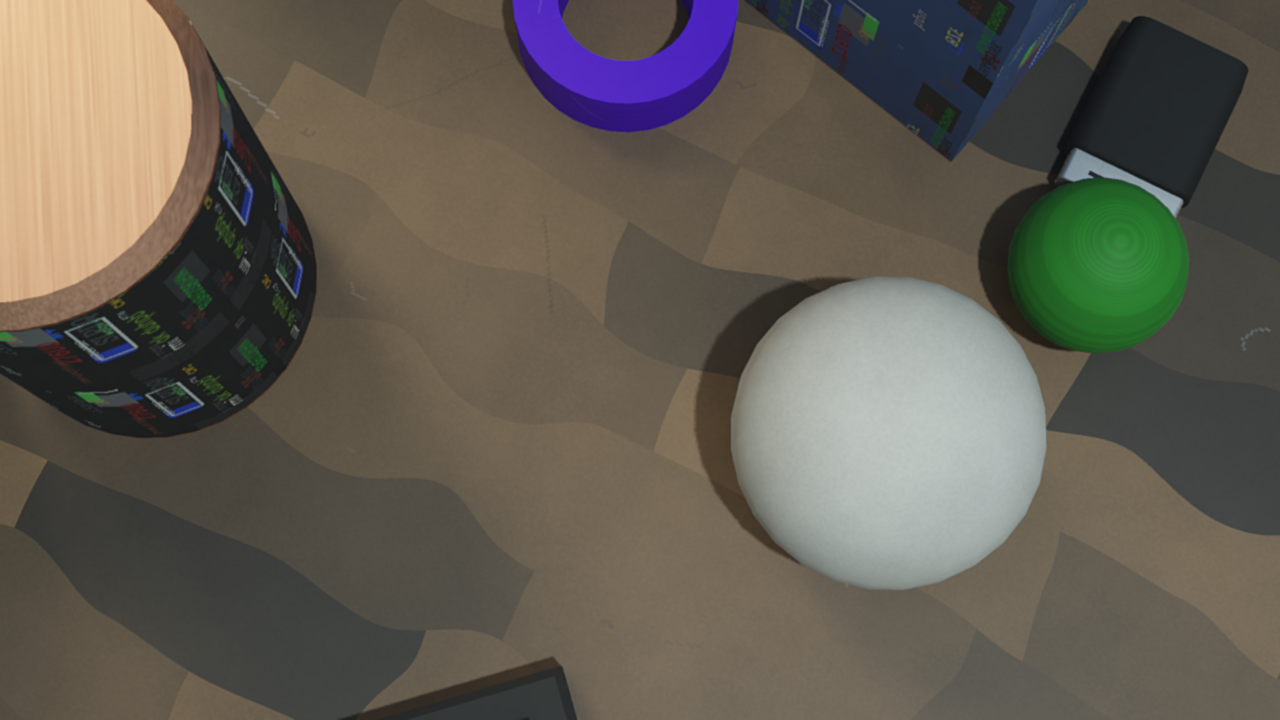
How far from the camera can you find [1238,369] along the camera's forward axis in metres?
0.416

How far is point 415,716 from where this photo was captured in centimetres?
38.3

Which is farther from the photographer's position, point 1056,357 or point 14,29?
point 1056,357

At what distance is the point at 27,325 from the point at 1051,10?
0.215 metres

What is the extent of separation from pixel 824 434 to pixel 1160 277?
0.295ft

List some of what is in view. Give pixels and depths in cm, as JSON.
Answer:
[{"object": "ball", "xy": [888, 433], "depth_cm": 34.4}]

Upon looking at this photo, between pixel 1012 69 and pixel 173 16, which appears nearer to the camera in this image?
pixel 173 16

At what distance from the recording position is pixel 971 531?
0.353 metres

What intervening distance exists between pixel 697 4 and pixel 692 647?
14.9cm

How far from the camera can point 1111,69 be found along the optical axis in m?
0.422

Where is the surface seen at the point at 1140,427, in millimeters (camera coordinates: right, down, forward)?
(117, 16, 412)

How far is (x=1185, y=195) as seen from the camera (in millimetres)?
414

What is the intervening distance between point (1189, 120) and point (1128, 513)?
0.309 feet

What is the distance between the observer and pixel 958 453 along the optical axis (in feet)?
1.134

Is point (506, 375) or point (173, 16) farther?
point (506, 375)

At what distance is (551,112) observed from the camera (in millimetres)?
429

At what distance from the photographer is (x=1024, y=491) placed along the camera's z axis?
14.15 inches

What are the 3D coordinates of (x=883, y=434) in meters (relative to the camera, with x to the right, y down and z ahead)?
(0.047, 0.015, 0.344)
